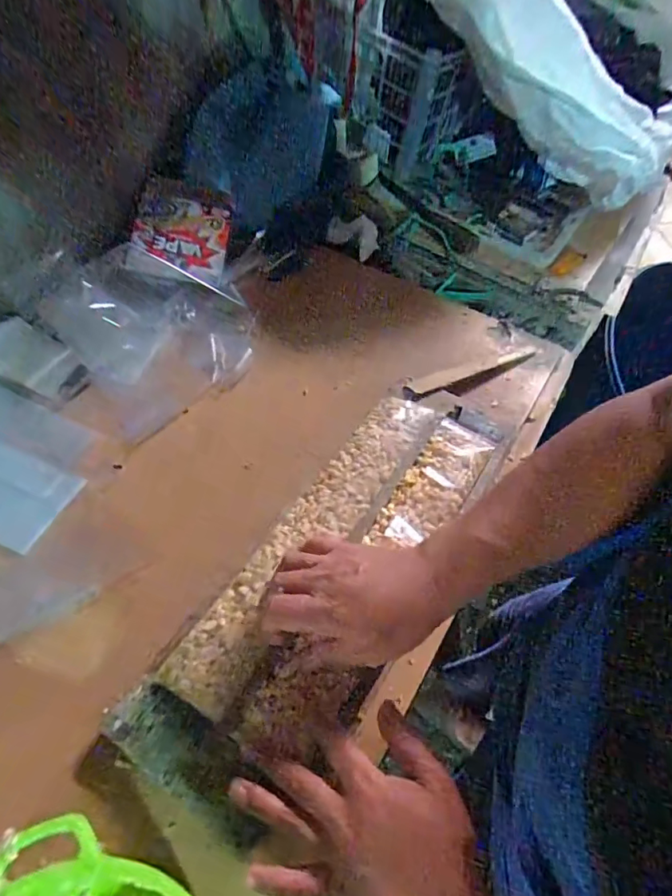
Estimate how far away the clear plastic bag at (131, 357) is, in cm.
66.4
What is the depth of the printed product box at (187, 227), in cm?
72.4
